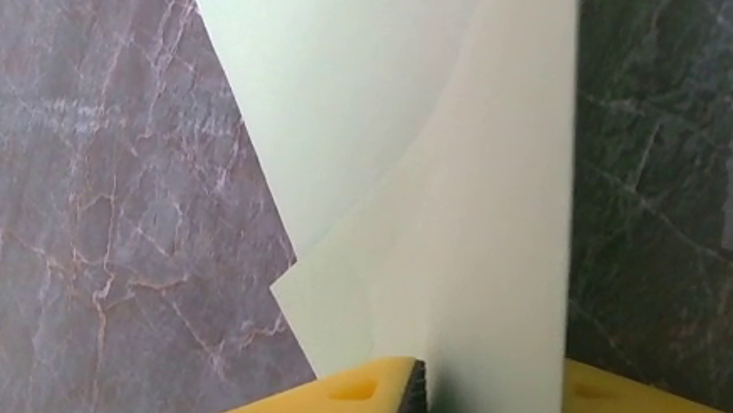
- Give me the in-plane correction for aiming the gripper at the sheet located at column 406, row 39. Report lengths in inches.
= left by 0.4; up by 1.6
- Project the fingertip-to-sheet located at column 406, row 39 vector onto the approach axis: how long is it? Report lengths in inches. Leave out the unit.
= 1.3
